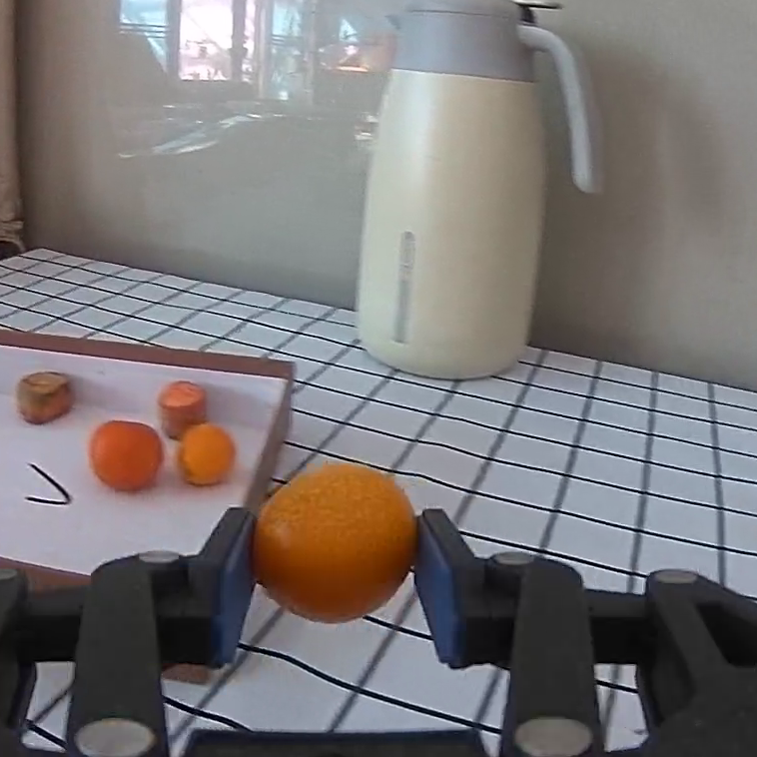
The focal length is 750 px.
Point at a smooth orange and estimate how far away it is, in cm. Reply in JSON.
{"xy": [333, 539], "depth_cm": 12.6}
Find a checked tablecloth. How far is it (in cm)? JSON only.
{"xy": [755, 472], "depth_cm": 42.1}
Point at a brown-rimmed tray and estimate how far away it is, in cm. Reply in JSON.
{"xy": [278, 417], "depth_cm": 37.6}
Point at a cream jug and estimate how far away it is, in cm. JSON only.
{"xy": [455, 213], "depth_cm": 49.1}
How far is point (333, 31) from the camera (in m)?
0.630
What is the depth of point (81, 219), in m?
0.821
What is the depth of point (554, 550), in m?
0.350
